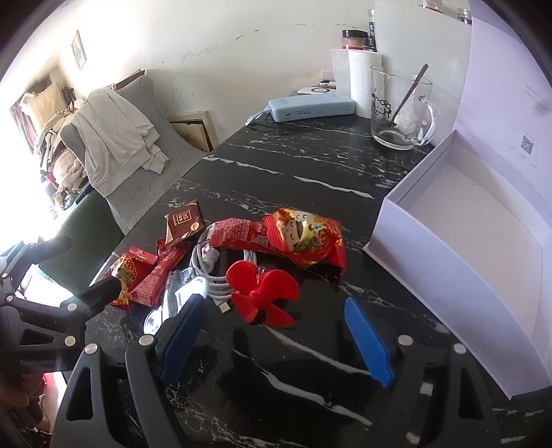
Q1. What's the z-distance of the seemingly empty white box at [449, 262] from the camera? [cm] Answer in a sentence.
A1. Measured from the camera, the seemingly empty white box at [449, 262] is 9.3 cm away.

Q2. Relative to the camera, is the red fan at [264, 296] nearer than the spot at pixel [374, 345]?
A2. No

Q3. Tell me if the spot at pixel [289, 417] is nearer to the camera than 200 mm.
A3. Yes

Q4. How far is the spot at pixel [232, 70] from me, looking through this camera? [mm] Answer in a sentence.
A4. Relative to the camera, the spot at pixel [232, 70] sits at a depth of 531 mm.

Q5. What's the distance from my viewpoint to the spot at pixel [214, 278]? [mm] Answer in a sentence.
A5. The estimated depth of the spot at pixel [214, 278] from the camera is 152 mm.

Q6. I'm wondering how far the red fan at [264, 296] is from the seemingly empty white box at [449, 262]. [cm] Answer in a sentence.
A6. A straight line from the seemingly empty white box at [449, 262] to the red fan at [264, 296] would be 11.5 cm long.

